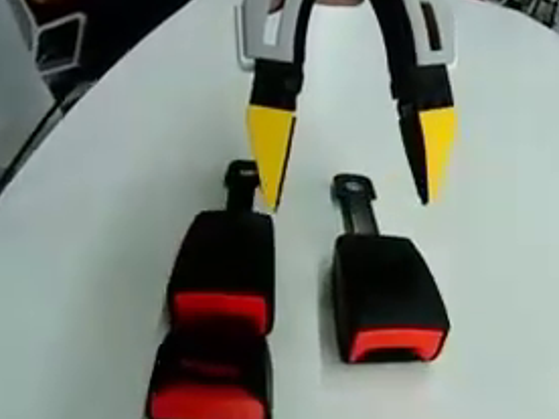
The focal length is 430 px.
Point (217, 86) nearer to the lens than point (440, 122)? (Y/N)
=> N
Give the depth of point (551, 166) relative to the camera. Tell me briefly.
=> Roughly 37.4 cm.
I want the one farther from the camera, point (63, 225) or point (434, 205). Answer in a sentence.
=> It's point (434, 205).
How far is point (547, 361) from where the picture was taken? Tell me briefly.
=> About 19.3 cm from the camera.
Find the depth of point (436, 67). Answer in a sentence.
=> It's 19.1 cm away.
